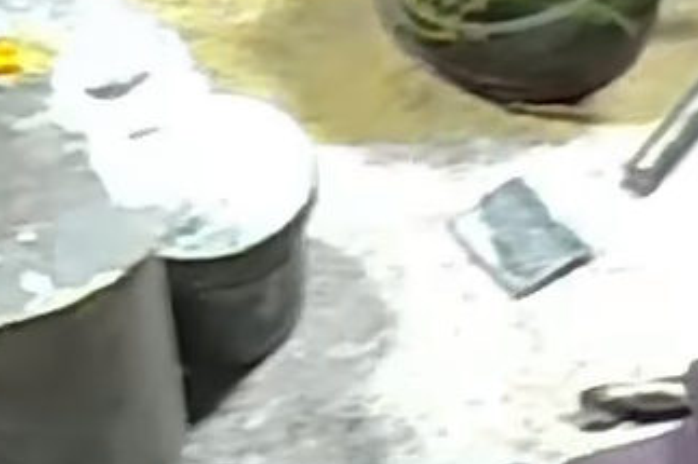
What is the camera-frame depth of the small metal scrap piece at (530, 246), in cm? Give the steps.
Opposite edges: (483, 195), (564, 276)
Real size across the line of sight: about 5.7 cm
Apparent size = sqrt((564 - 483)^2 + (276 - 195)^2) = 115 px
Focal length: about 1510 px
Distance = focal length * real size / apparent size = 1510 * 5.7 / 115 = 74.8 cm
